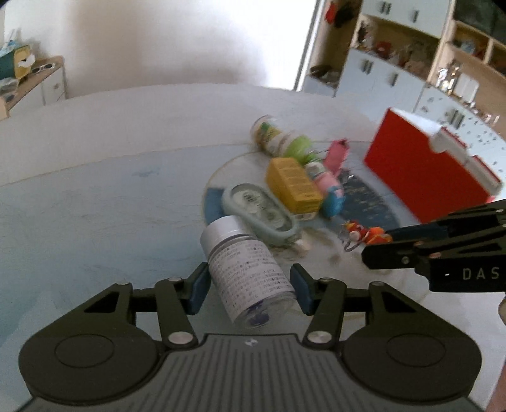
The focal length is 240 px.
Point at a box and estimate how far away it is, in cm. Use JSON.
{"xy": [287, 179], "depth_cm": 23.0}
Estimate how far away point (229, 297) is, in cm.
11.6
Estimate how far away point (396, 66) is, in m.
1.558
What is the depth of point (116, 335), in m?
0.055
